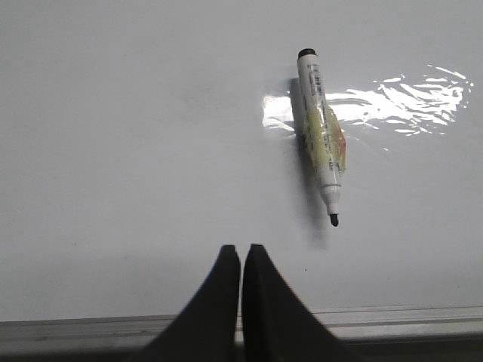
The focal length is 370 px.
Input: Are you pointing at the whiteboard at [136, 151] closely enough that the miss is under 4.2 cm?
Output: No.
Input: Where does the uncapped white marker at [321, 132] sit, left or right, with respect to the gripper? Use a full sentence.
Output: Relative to the end effector, the uncapped white marker at [321, 132] falls on the right.
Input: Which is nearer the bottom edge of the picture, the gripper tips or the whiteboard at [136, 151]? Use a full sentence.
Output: The gripper tips are nearer the bottom of the picture than the whiteboard at [136, 151].
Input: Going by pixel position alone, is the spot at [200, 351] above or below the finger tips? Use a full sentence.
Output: The spot at [200, 351] appears below the finger tips in the photo.
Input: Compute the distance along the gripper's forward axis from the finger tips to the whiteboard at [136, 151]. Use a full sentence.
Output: Along where the gripper points, the separation between its tips and the whiteboard at [136, 151] is 15.9 cm.
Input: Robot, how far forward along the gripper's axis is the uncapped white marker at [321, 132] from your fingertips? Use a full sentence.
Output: The fingertips would draw level with the uncapped white marker at [321, 132] after a forward move of 14.4 cm.
